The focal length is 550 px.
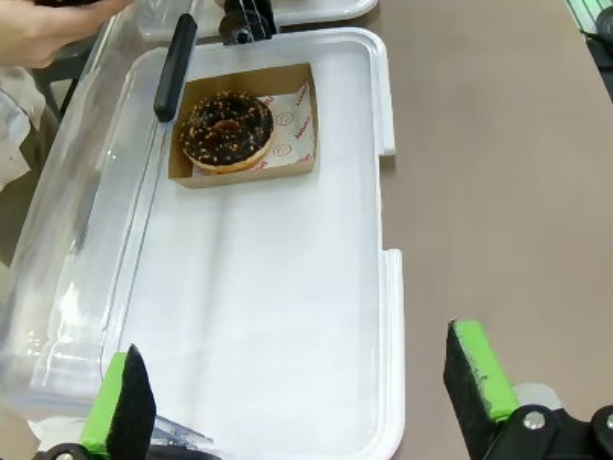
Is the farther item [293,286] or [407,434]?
[293,286]

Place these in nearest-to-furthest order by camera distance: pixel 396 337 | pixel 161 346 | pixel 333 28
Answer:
pixel 396 337 → pixel 161 346 → pixel 333 28

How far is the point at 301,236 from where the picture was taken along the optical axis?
481 millimetres

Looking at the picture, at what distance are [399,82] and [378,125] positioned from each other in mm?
85

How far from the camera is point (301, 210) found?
0.494 m

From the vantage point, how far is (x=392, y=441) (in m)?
0.363

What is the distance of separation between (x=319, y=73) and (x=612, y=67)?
465 millimetres

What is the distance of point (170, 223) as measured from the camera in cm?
50.5

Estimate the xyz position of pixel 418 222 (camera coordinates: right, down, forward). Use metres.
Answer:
(0.098, -0.006, 0.478)

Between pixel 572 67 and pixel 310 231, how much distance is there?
1.147 ft

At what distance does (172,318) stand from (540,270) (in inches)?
12.40

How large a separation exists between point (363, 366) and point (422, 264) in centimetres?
10.1

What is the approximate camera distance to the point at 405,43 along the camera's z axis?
0.593 metres

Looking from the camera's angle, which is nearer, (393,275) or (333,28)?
(393,275)

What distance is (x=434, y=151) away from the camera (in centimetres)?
51.4

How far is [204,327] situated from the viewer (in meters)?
0.447

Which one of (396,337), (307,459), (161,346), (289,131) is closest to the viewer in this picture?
(307,459)

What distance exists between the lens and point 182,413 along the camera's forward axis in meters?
0.411

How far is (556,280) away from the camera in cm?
43.2

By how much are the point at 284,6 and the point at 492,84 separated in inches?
10.38

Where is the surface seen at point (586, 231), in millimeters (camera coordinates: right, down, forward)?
(250, 5, 449)

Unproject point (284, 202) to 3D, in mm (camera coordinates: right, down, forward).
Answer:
(-20, -25, 500)
